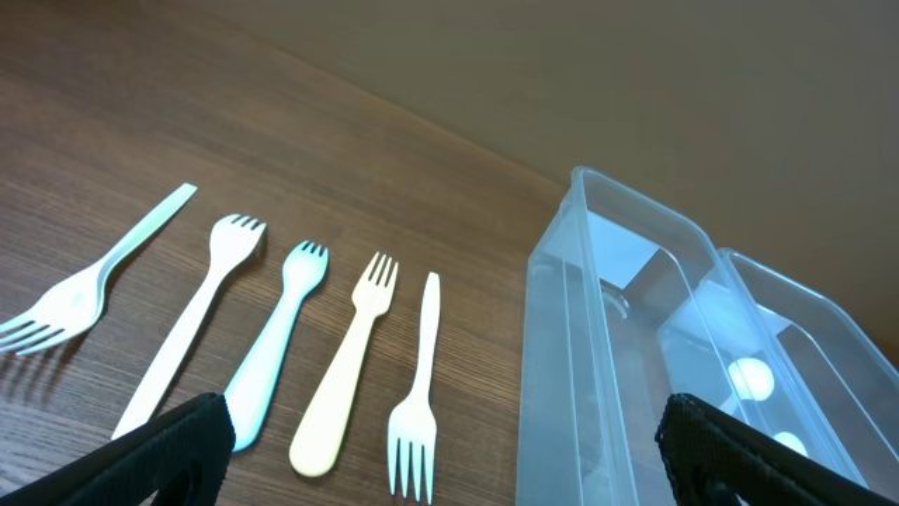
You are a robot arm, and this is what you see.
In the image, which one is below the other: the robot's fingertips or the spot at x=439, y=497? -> The spot at x=439, y=497
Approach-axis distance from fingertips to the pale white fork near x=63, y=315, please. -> Approximately 10.8 cm
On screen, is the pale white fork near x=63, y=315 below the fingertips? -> No
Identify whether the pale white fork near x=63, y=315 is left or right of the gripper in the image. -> Left
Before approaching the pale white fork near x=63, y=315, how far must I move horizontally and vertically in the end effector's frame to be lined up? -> 18.3 cm left; 4.8 cm down
